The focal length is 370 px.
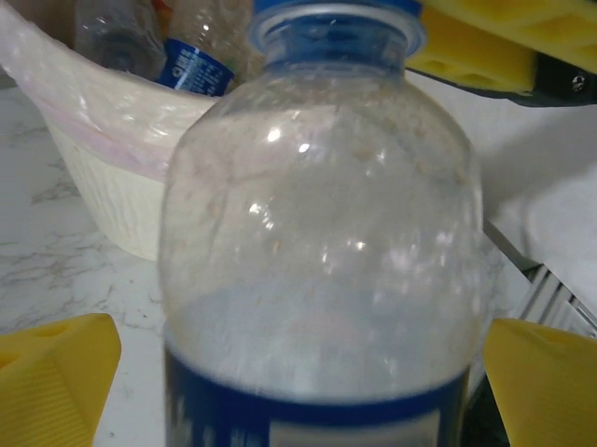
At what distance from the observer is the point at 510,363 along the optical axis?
8.5cm

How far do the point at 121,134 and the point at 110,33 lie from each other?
8.3cm

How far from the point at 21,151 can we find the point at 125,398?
322mm

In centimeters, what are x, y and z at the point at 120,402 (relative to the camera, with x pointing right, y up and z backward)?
(-17.8, -18.3, -36.4)

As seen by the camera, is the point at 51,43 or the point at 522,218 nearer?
the point at 51,43

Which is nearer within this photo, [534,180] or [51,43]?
[51,43]

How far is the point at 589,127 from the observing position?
522 mm

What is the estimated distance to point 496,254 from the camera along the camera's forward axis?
2.129 ft

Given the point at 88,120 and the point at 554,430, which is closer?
the point at 554,430

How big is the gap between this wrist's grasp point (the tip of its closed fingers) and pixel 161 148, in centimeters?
13.6

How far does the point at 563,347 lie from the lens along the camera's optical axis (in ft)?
0.25

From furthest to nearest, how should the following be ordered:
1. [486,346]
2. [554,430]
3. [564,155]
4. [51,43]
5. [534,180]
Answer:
[534,180] > [564,155] > [51,43] > [486,346] > [554,430]

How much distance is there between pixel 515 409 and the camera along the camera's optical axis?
83mm

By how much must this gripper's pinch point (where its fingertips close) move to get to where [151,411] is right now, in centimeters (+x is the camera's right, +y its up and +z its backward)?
(-15.0, -16.4, -27.4)

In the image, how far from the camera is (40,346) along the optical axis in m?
0.07

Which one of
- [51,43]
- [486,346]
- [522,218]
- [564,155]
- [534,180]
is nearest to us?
[486,346]

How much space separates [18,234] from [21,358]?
421 millimetres

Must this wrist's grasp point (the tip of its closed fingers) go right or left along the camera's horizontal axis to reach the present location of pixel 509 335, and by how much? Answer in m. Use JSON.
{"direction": "right", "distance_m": 0.049}

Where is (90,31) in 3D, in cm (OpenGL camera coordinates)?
(-12.9, 11.9, -22.4)

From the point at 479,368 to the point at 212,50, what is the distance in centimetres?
52.5

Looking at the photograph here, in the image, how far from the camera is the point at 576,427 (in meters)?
0.07

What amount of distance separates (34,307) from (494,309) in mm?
636

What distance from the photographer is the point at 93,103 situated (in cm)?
17.8

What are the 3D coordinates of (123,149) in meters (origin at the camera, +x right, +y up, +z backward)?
(-0.101, 0.042, -0.212)

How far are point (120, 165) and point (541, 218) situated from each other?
676 mm

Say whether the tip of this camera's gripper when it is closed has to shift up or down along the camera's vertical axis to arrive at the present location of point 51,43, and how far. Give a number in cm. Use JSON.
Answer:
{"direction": "up", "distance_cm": 11.6}

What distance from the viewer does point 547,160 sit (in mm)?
582
